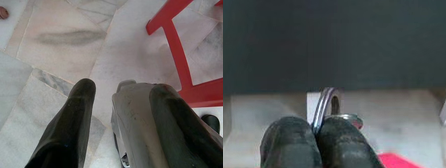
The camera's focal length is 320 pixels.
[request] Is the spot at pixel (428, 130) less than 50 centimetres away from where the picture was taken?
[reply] no
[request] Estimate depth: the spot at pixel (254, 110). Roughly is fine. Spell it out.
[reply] ninety-seven centimetres
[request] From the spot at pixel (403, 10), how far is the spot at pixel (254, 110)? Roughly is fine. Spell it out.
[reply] fifty-five centimetres
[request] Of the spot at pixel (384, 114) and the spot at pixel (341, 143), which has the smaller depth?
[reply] the spot at pixel (341, 143)
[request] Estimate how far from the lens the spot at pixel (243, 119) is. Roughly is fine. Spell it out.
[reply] ninety-four centimetres
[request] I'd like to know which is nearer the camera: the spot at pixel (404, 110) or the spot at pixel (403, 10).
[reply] the spot at pixel (403, 10)
